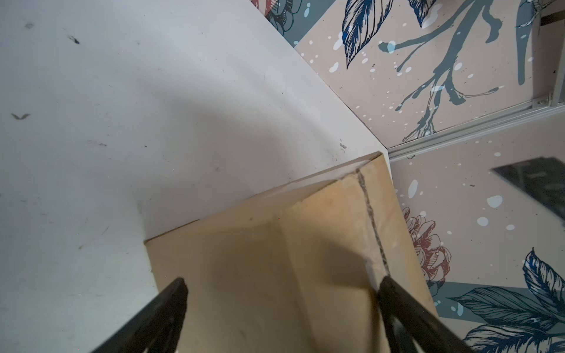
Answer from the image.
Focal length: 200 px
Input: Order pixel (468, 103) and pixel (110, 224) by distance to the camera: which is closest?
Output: Pixel (110, 224) is nearer.
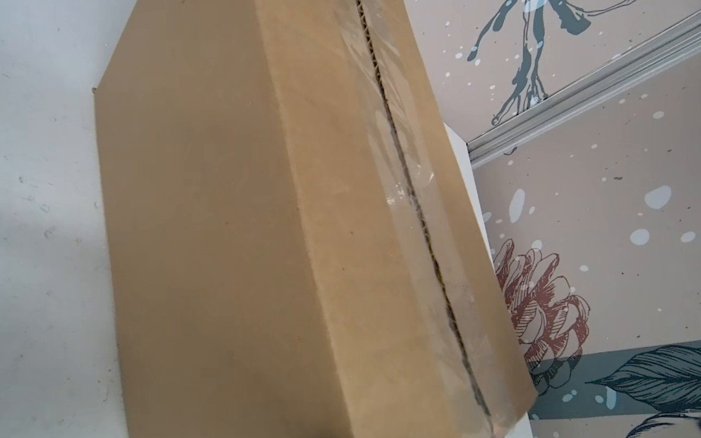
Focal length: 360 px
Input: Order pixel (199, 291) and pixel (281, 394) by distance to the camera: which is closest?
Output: Pixel (281, 394) is nearer.
